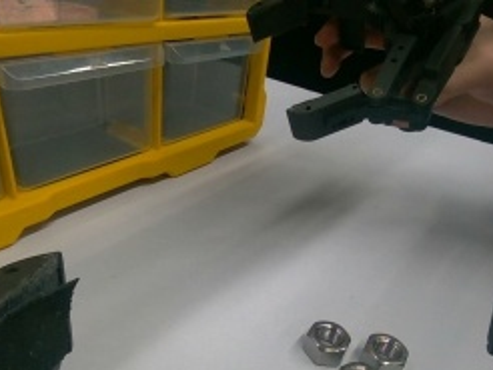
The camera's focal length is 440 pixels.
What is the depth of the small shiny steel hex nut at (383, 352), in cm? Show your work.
Physical size ≈ 2.0 cm
Edge pixels: (368, 341), (401, 366)
Apparent size = √((401 - 368)² + (366 - 341)²) = 41 px
Depth = focal length · physical size / apparent size = 440 · 2.0 / 41 = 21.5 cm
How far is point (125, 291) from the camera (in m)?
0.250
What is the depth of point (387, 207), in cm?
37.5
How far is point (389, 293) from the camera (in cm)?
28.1
